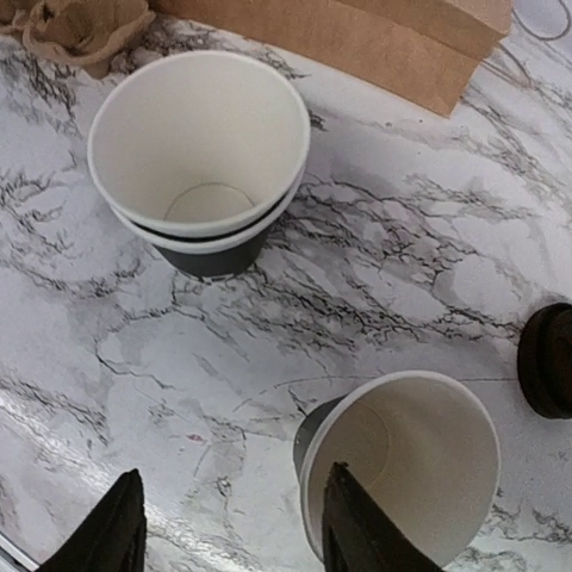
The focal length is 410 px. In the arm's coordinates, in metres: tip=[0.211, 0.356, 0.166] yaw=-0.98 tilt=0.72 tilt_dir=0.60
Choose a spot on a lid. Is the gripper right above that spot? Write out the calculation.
Lid: at (564, 350)
Going straight down, the gripper lands at: (234, 432)
Gap right in the image ≈ 0.238 m
Gap up in the image ≈ 0.034 m
Image right, in the arm's axes = (cos(yaw), sin(yaw)) = (cos(-0.98), sin(-0.98)) = (0.557, -0.830)
Image up, in the arm's axes = (-sin(yaw), cos(yaw)) = (0.830, 0.557)
Move = gap right × image right + gap up × image up = 0.238 × (0.557, -0.830) + 0.034 × (0.830, 0.557) = (0.161, -0.179) m
Target = tip + move = (0.211, 0.356) + (0.161, -0.179) = (0.372, 0.177) m
Distance to move = √(0.161² + (-0.179)²) = 0.241 m
Lined up (within 0.02 m)? 0.241 ≥ 0.02, so no
